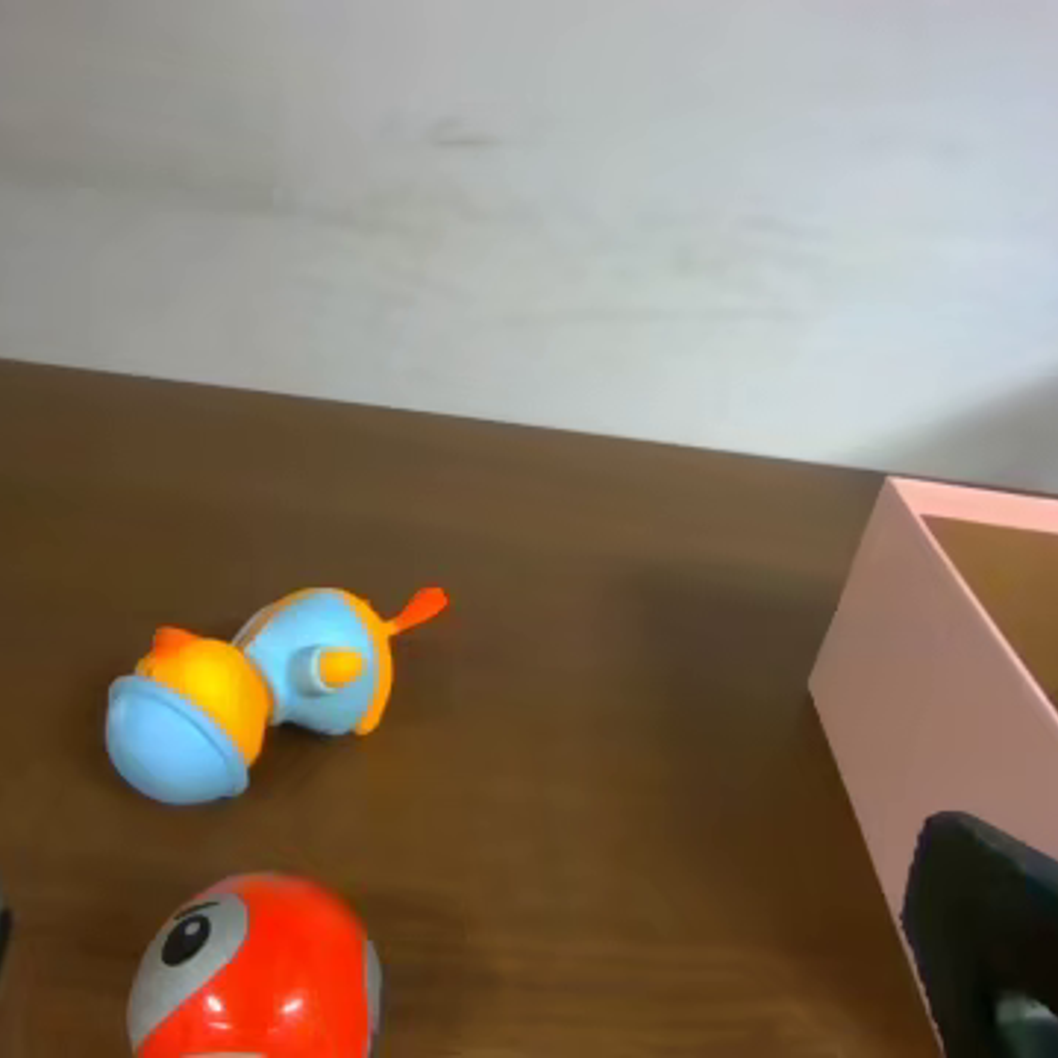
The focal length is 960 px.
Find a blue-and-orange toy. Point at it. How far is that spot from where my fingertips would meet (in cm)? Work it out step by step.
Where the fingertips would meet: at (453, 869), depth ≈ 9.5 cm
Blue-and-orange toy: at (301, 674), depth ≈ 32.9 cm
Forward = object depth - fingertip depth = 32.9 - 9.5 = 23.4 cm
Right of the fingertips ≈ -5.5 cm
Down from the fingertips ≈ 1.5 cm
Straight-line distance = sqrt(forward^2 + right^2 + down^2) = sqrt(23.4^2 + (-5.5)^2 + 1.5^2) = 24.1 cm
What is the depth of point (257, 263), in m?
0.593
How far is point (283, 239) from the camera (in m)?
0.585
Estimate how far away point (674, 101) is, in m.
0.533
